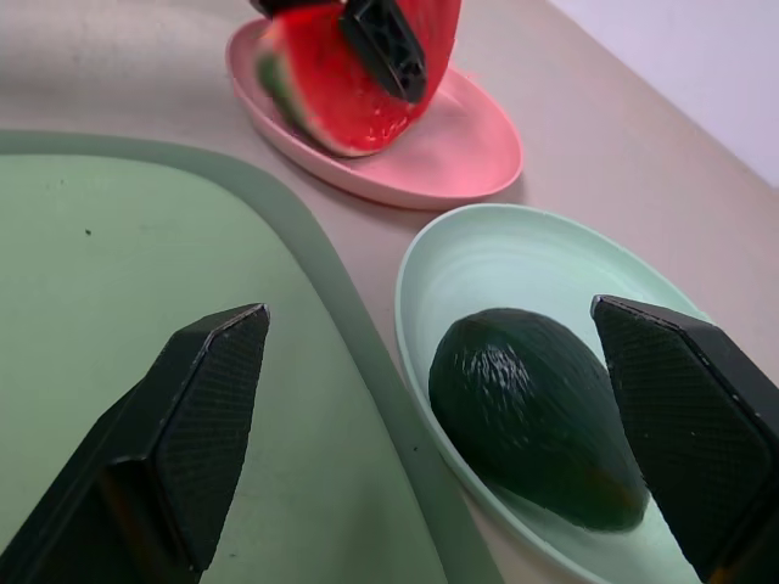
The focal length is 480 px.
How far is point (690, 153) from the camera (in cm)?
50.6
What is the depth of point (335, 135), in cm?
24.8
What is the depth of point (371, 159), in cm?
27.3
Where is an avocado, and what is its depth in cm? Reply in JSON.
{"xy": [523, 402], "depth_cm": 14.3}
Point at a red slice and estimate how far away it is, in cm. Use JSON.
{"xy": [318, 79], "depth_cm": 22.9}
